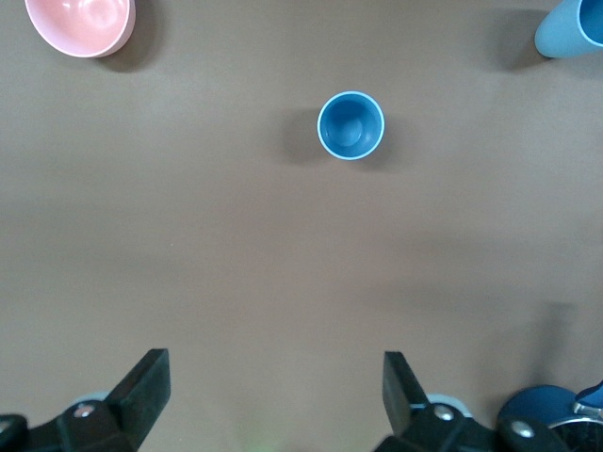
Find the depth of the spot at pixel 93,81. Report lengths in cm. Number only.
53.3

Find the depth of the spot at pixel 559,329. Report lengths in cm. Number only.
58.6

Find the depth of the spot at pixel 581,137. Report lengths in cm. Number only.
51.8

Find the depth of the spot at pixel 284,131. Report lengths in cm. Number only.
53.6

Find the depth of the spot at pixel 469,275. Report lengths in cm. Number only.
57.3

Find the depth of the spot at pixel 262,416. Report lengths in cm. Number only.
65.3

